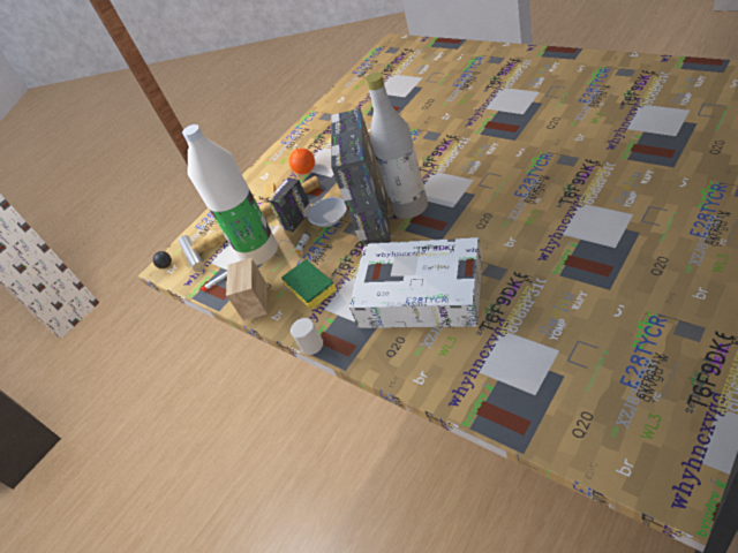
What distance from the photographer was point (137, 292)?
270.6cm

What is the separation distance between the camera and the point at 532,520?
1640 mm

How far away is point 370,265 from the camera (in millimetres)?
1092

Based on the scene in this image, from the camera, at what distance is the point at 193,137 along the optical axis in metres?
1.068

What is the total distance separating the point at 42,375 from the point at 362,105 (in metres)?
1.838

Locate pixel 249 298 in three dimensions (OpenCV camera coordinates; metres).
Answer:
(-0.221, 0.042, 1.127)

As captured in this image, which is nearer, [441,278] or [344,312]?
[441,278]

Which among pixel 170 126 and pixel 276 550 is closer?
pixel 276 550

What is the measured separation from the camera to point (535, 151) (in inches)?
50.22

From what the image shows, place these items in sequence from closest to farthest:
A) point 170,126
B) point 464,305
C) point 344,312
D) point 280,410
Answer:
point 464,305, point 344,312, point 280,410, point 170,126

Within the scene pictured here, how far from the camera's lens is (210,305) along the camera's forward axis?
121.9 cm

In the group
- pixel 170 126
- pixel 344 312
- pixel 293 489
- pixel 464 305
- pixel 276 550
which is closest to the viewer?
pixel 464 305

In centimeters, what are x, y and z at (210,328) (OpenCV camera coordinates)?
(-63.5, 21.0, 243.6)

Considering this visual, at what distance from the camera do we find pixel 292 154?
1.404 m

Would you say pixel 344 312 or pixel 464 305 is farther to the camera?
pixel 344 312

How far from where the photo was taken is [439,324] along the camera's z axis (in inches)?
40.58

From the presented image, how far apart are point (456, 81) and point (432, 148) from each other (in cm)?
26.8

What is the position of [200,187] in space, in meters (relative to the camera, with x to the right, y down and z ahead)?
(-0.311, -0.164, 1.119)

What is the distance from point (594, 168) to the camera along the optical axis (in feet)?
3.923

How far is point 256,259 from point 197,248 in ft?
0.509

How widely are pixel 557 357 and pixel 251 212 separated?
0.628 m

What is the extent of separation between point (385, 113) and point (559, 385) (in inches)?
21.65

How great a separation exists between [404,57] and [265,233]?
29.56 inches
